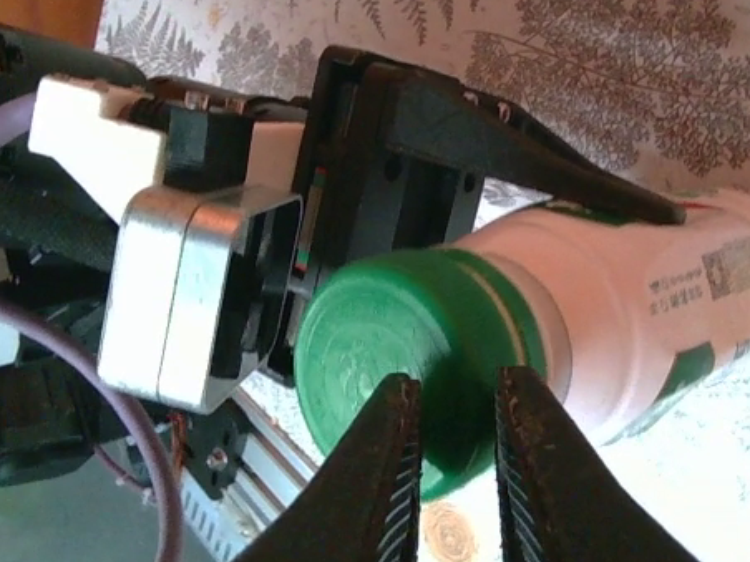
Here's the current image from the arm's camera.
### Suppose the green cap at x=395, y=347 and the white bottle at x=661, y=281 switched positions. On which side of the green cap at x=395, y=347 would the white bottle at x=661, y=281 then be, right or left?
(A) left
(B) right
(A)

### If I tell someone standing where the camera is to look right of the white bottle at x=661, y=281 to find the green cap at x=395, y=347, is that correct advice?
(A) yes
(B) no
(B)

